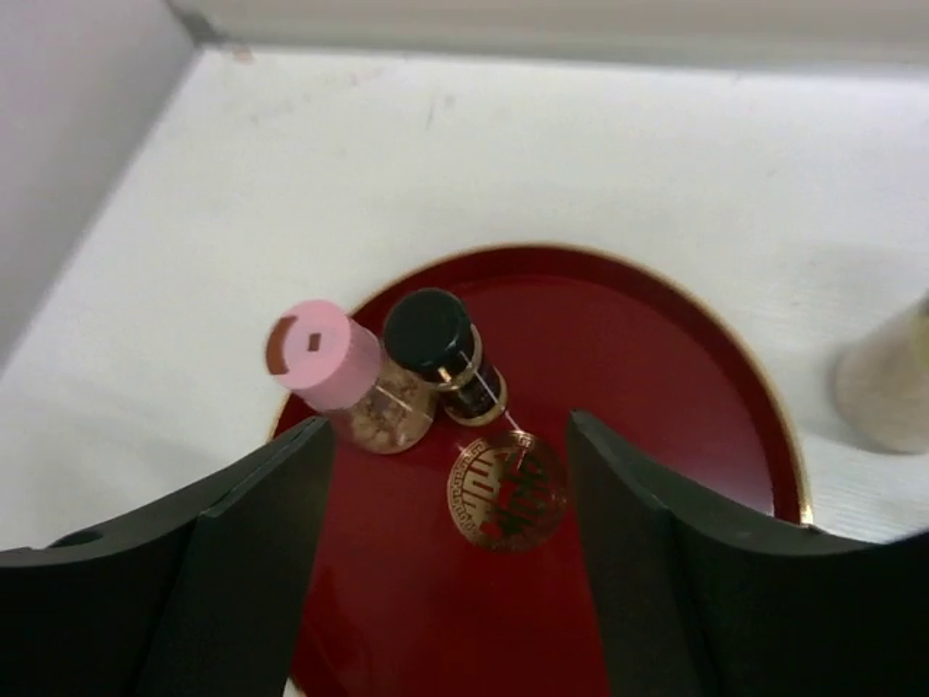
width (the black knob lid at (x=427, y=327))	1.7 inches.
distance from camera to the small bottle at (x=324, y=356)	10.4 inches.
camera range to the red round tray at (x=414, y=610)	12.4 inches.
